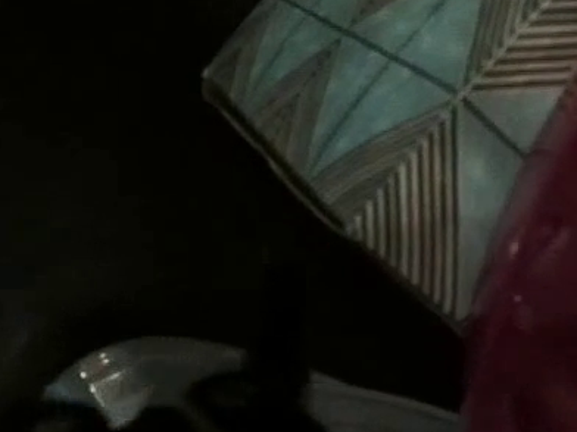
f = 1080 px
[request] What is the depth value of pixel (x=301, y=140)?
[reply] 20.8cm.
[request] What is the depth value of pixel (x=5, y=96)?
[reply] 27.6cm.
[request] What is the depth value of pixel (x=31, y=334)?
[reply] 29.9cm.
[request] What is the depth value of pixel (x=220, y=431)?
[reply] 11.5cm.
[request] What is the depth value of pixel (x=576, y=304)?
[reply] 17.8cm.
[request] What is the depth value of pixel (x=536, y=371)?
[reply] 18.0cm.
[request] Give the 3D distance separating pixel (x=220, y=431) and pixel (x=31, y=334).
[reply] 19.4cm.
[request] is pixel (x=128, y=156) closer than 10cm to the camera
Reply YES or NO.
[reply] NO.
